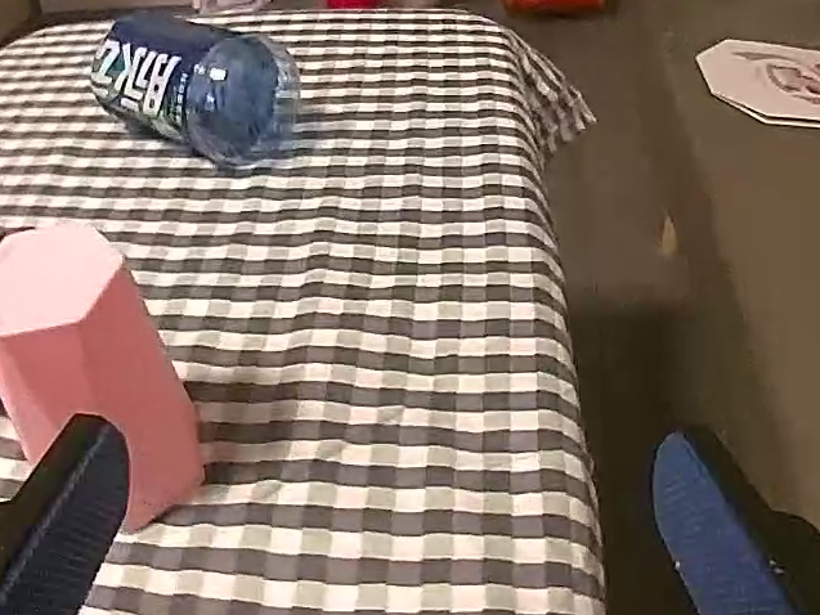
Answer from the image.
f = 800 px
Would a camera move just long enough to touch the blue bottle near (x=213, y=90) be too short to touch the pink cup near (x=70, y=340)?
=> no
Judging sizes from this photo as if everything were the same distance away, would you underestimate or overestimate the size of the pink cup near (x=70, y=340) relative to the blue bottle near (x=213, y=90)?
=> overestimate
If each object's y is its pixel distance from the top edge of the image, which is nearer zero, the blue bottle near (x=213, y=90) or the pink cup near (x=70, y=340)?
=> the blue bottle
